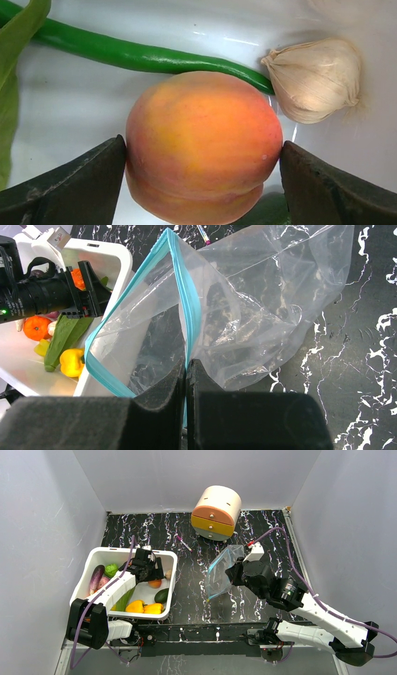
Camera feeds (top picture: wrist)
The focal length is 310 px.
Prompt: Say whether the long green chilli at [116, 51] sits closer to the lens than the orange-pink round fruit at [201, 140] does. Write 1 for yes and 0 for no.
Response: 0

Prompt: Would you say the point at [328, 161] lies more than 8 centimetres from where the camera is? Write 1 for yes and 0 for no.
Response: 1

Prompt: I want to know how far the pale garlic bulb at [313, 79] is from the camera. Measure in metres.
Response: Approximately 0.154 metres.

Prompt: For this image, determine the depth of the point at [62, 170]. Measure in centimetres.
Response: Approximately 10.2 centimetres.

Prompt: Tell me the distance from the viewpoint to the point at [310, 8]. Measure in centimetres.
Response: Approximately 17.3 centimetres.

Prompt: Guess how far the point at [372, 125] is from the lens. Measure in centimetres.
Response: Approximately 15.9 centimetres.

